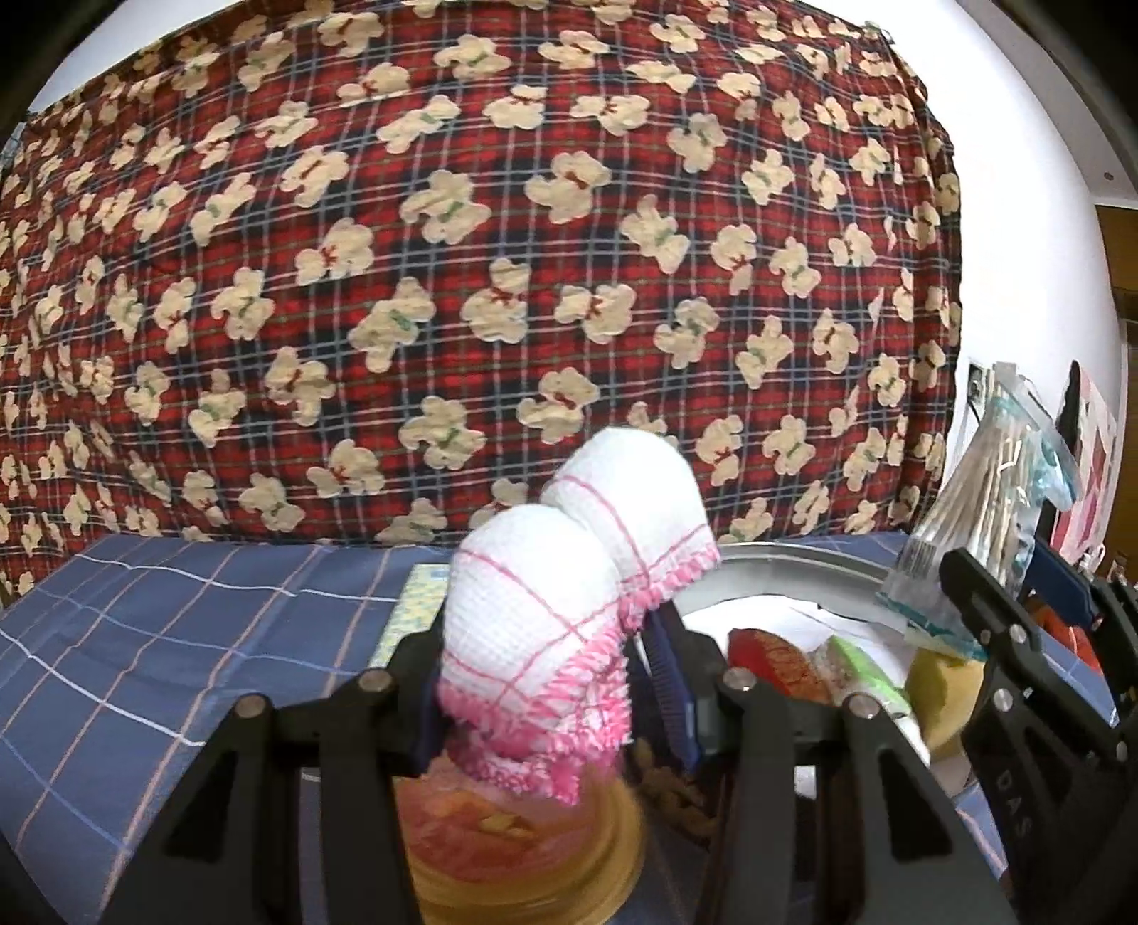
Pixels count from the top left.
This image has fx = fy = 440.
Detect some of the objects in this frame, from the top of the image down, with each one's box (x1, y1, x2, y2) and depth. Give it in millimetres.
1. round metal tray: [674, 542, 907, 634], 311 mm
2. green patterned book: [368, 564, 449, 667], 260 mm
3. red snack packet: [728, 629, 831, 705], 190 mm
4. green white packet: [810, 635, 913, 719], 183 mm

